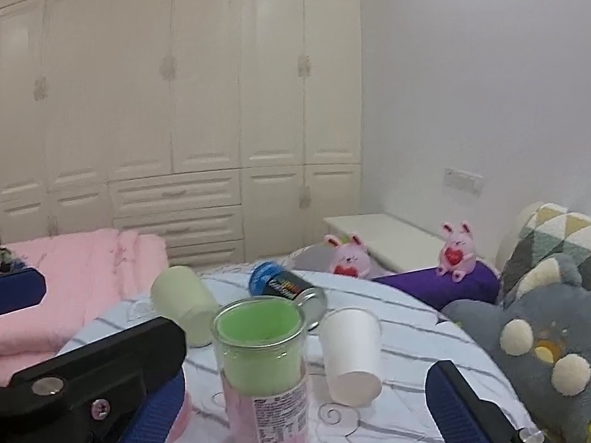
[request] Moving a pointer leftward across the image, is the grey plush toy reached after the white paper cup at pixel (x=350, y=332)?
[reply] no
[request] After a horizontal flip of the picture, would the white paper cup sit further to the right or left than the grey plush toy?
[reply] right
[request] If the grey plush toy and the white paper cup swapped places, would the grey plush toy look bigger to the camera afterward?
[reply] yes
